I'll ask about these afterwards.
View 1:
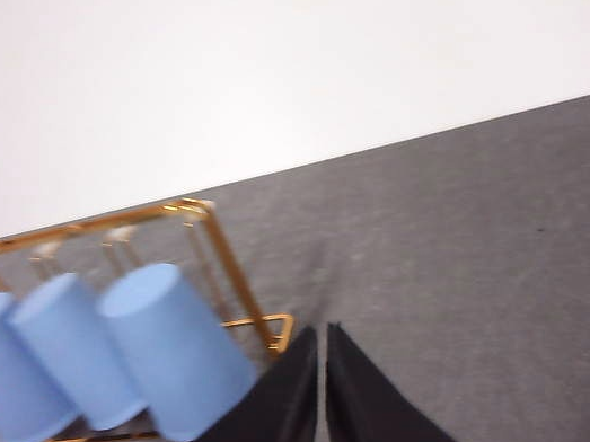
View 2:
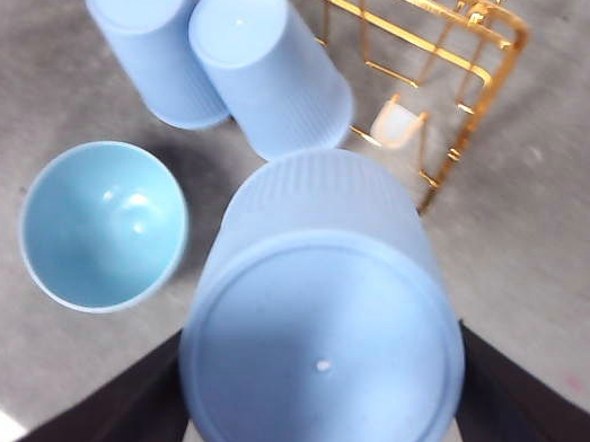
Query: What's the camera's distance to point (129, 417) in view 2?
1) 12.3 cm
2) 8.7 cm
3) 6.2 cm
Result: 2)
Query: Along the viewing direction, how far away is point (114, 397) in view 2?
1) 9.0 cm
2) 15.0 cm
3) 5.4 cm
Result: 1)
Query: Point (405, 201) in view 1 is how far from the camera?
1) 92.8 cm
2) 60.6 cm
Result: 2)
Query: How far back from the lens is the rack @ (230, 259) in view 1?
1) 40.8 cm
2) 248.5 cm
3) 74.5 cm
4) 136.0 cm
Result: 1)
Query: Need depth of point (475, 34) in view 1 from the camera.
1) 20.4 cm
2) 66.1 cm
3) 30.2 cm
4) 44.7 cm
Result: 2)
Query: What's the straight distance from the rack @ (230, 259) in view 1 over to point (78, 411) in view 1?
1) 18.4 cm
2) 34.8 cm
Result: 1)
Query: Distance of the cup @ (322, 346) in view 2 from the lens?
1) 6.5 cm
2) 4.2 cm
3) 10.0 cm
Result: 3)
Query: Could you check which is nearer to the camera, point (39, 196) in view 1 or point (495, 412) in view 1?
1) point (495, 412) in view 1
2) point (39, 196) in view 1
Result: 1)
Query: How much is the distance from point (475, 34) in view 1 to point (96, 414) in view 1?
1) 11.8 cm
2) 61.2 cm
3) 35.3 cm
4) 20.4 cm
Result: 2)
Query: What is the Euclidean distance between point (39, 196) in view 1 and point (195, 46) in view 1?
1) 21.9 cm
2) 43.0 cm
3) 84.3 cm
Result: 2)
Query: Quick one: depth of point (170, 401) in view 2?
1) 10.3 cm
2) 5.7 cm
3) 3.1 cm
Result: 1)
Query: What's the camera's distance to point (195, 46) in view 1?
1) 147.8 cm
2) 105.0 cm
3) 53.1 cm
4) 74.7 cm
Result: 4)
